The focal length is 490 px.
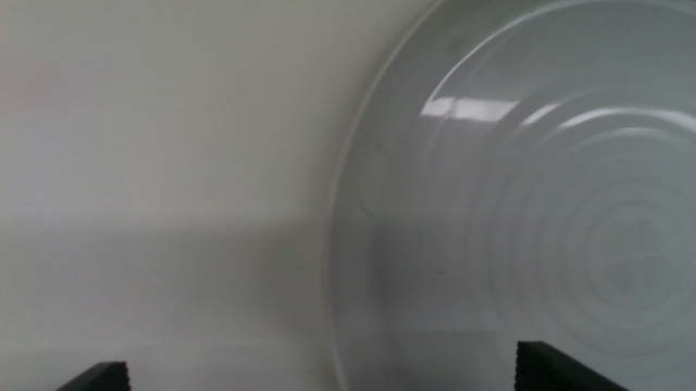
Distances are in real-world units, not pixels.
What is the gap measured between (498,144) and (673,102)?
0.178 ft

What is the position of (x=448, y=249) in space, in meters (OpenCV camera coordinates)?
(0.031, 0.017, 0.154)

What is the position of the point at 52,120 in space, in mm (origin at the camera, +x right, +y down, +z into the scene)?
(-84, -22, 141)

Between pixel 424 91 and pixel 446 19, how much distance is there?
21mm

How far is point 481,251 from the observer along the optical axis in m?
0.154

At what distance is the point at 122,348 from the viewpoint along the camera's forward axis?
15.0cm

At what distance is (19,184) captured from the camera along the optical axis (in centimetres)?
14.3

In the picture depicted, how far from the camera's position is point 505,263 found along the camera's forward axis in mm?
155

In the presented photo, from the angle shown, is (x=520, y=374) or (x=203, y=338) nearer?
(x=520, y=374)

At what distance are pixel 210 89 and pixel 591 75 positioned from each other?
11.2 cm

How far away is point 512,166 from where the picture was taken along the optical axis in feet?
0.495

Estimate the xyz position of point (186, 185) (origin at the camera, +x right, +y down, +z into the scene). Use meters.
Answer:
(-0.047, -0.003, 0.144)

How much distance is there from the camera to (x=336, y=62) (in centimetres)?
14.2

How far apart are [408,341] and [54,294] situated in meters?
0.108

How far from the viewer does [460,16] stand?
0.469 ft

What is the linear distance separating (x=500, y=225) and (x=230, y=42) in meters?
0.097

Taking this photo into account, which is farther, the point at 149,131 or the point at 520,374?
the point at 149,131

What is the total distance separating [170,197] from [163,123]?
21 millimetres

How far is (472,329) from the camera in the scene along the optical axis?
0.158m

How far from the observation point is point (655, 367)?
162 mm
